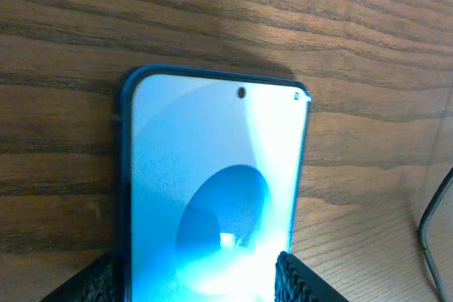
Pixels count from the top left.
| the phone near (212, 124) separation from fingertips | 46mm |
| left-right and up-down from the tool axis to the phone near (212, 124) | right: 4mm; up: 44mm |
